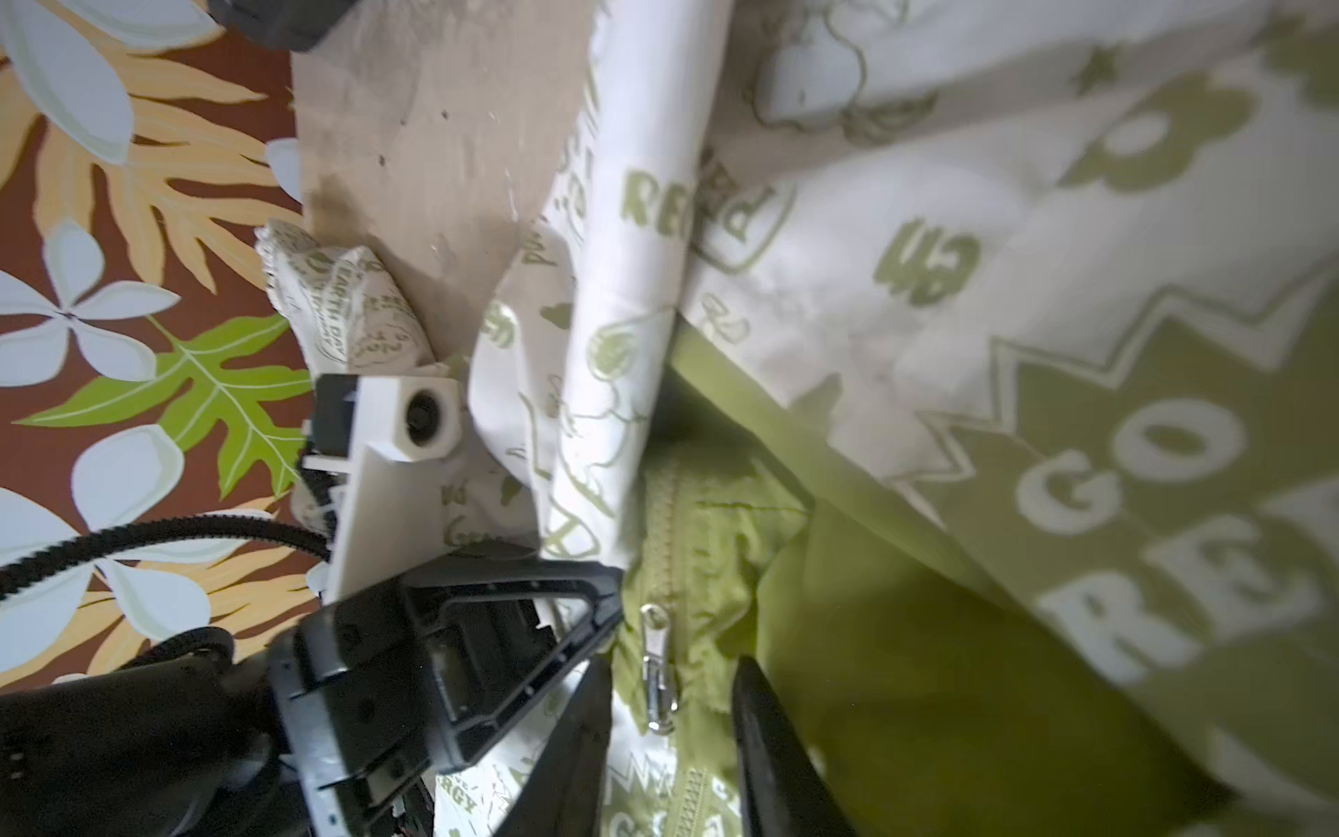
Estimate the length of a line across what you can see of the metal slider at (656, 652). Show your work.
Physical size ≈ 3.5 cm
Edge pixels: (652, 604), (664, 735)
Apparent size = √((664 - 652)² + (735 - 604)²) = 132 px
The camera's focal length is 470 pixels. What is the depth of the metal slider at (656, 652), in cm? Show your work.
Depth = focal length · physical size / apparent size = 470 · 3.5 / 132 = 12.5 cm
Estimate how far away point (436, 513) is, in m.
0.200
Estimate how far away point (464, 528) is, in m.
0.209
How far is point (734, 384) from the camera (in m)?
0.094
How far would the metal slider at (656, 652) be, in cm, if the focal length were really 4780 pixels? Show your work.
Depth = focal length · physical size / apparent size = 4780 · 3.5 / 132 = 126.7 cm
